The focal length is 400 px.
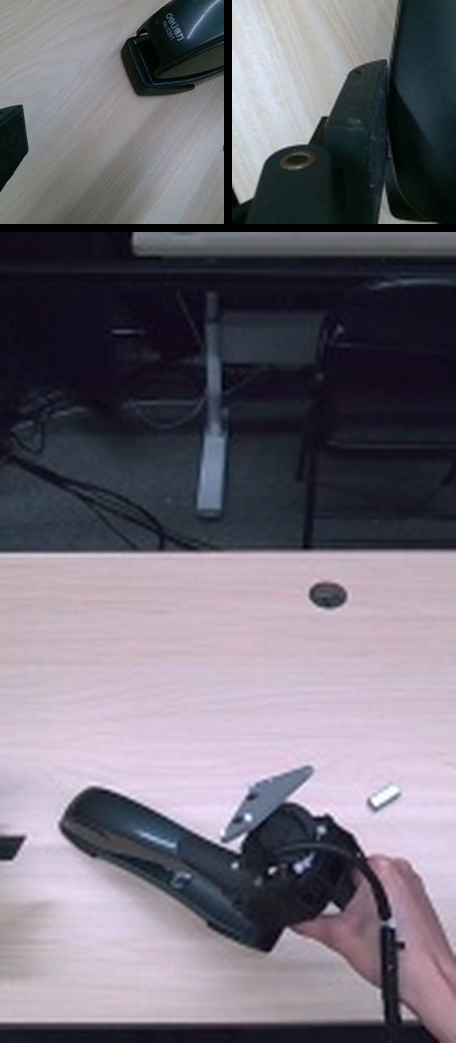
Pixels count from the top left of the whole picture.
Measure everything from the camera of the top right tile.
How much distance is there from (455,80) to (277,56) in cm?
12.7

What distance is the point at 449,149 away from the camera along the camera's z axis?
3.66 inches

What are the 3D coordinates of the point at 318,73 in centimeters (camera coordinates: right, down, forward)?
(-1.2, -1.9, 20.0)

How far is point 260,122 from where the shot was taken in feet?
0.661

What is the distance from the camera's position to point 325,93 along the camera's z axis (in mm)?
198

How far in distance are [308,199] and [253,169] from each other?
0.140m

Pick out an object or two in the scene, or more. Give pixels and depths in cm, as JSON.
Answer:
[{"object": "stapler", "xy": [455, 34], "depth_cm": 9.8}]

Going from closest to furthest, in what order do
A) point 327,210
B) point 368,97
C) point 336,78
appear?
point 327,210 → point 368,97 → point 336,78

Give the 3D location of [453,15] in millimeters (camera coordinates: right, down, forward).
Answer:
(28, -25, 99)

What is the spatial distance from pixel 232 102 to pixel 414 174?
13.0 centimetres

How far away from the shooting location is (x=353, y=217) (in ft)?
0.262

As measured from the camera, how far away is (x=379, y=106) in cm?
9.0

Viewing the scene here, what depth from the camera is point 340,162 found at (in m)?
0.076

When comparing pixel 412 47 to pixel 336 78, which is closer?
pixel 412 47

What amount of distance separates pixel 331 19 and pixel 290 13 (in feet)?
0.069

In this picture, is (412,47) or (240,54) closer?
(412,47)

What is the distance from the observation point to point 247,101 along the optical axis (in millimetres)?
204

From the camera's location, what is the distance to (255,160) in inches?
7.84
